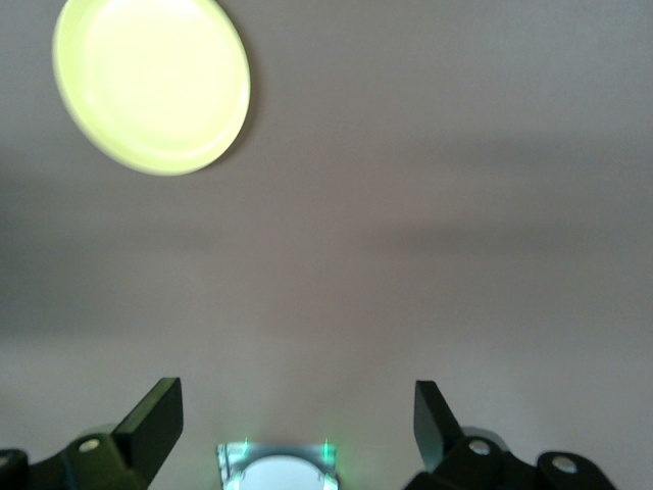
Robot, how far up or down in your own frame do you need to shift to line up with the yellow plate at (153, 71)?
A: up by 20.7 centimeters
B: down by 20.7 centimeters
A
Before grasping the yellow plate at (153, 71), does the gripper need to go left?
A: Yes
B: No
A
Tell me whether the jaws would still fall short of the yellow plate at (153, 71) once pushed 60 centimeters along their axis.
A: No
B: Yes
A
